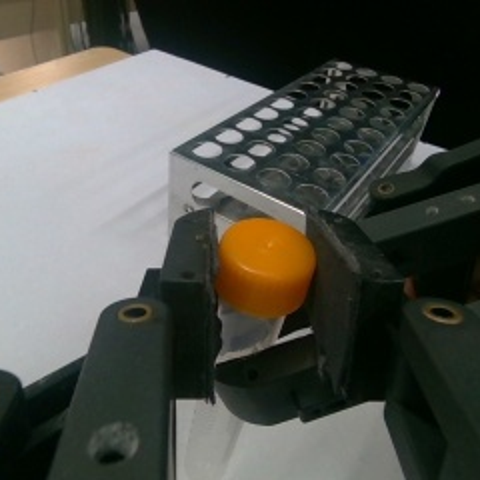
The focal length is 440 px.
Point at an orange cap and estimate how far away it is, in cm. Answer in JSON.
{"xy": [267, 257], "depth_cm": 9.7}
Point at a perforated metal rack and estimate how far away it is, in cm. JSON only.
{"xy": [295, 157], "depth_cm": 26.8}
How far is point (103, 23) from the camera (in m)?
1.402
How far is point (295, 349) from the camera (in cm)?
10.6
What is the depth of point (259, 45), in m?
1.159
